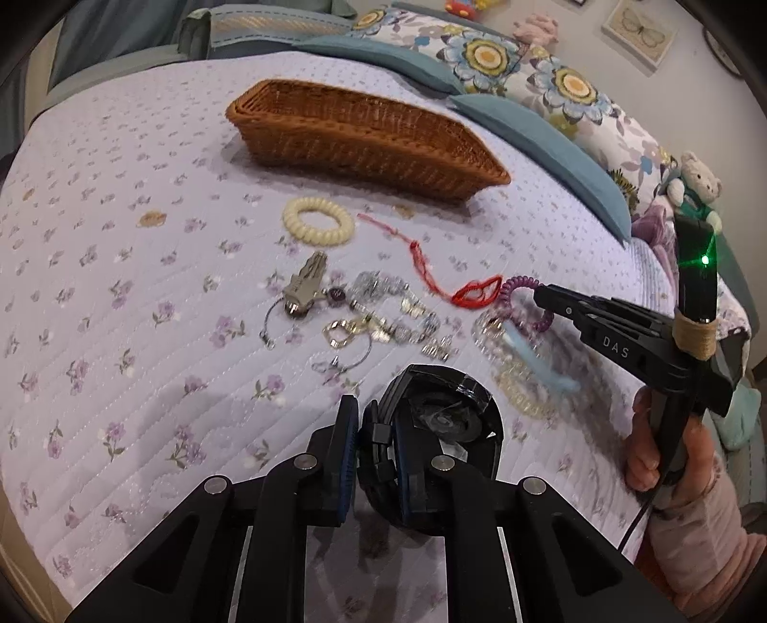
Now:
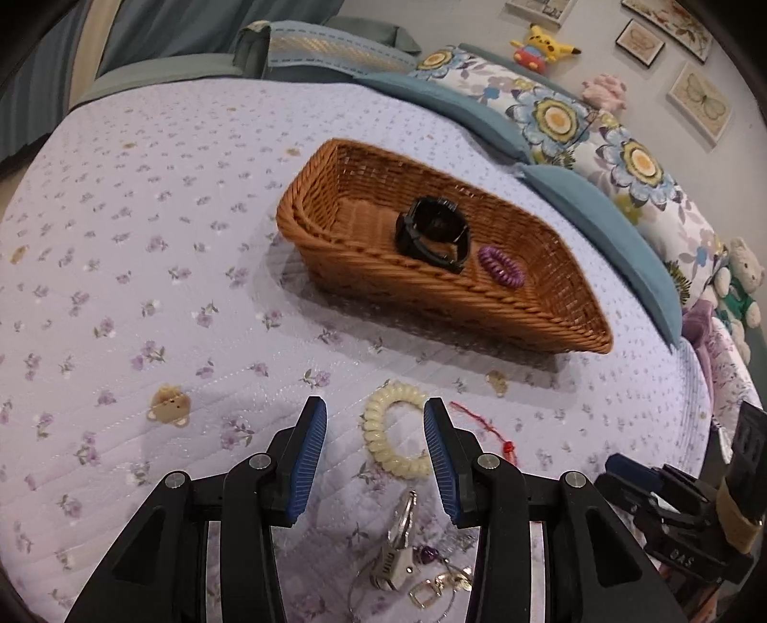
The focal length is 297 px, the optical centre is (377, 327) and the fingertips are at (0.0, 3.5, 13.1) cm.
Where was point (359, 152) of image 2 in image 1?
[286, 86]
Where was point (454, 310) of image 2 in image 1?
[359, 158]
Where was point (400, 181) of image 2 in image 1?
[321, 101]
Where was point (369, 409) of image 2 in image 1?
[289, 211]
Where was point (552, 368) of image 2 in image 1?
[465, 214]
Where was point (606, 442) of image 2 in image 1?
[533, 271]
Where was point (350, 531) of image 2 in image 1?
[270, 274]
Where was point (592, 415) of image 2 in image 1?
[513, 249]
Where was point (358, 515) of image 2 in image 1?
[278, 265]
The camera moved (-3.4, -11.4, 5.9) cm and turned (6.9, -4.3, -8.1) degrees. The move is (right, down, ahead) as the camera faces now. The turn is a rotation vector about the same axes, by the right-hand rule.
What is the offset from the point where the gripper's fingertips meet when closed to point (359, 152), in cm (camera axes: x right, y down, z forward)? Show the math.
Same point in image 1: (286, 86)
Lens distortion: too large to triangulate
Depth by eye: about 25.8 cm
Right of the camera: about -1.8 cm
Down from the camera: about -17.5 cm
From the fingertips = (right, down, depth) - fingertips = (-1.8, -17.5, 25.8) - (0.0, 3.5, 13.1) = (-1.8, -21.0, 12.7) cm
Would closing now pinch that exact spot? no
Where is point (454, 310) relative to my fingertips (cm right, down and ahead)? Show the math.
Same point in image 1: (359, 158)
Lens distortion: too large to triangulate
Depth by eye: about 18.9 cm
Right of the camera: about 5.1 cm
Down from the camera: about -1.1 cm
From the fingertips = (right, down, depth) - fingertips = (5.1, -1.1, 18.9) - (0.0, 3.5, 13.1) = (5.1, -4.6, 5.8) cm
Would closing now pinch that exact spot? no
